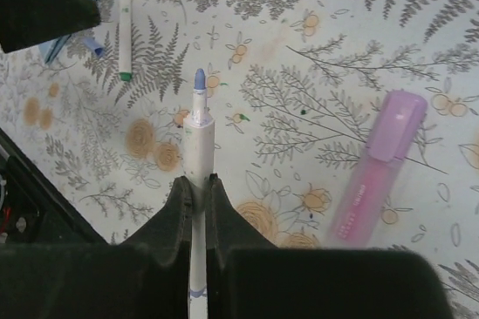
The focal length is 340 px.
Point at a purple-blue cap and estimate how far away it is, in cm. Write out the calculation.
Position in the image: (399, 120)
Edges: (382, 160), (410, 93)
Size in pixels = √((410 - 382)² + (160 - 93)²) = 73 px
Physical size ≈ 4.3 cm
Depth = focal length × physical size / size in pixels = 340 × 4.3 / 73 = 20.0 cm
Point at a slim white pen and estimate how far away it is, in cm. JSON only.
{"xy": [126, 20], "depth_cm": 36.6}
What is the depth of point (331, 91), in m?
0.24
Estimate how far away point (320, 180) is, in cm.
24.2
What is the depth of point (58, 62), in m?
0.44
